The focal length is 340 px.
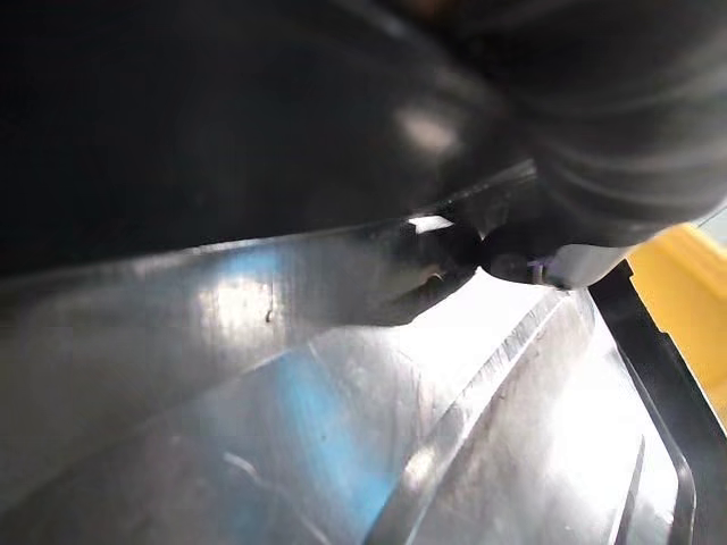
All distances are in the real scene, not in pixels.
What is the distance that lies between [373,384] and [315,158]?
0.173 feet

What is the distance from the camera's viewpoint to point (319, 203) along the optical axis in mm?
68

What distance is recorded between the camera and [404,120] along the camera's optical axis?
0.202ft

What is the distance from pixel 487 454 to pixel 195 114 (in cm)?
10.5

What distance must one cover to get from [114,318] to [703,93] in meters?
0.086

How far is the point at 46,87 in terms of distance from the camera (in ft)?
0.121

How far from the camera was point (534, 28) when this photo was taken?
40mm

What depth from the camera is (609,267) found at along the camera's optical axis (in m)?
0.086

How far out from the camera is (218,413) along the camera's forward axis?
0.202ft

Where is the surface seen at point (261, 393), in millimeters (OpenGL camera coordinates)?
(-22, -22, -67)

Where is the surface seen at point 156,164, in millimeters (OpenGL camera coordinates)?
(-31, 17, -49)

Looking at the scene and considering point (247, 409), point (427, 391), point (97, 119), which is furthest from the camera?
point (427, 391)

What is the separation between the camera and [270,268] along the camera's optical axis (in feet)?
0.233

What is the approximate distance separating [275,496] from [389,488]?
0.026m

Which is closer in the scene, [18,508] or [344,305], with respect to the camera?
[18,508]

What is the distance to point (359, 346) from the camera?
83 mm

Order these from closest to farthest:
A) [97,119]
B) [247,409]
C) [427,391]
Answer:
[97,119]
[247,409]
[427,391]

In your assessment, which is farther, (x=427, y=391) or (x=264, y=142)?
(x=427, y=391)

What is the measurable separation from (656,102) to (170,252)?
0.075m

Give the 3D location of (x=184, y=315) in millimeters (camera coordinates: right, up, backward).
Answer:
(-34, -6, -61)

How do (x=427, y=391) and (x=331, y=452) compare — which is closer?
(x=331, y=452)

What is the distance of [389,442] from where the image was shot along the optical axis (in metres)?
0.079

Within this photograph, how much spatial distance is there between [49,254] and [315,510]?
60 mm
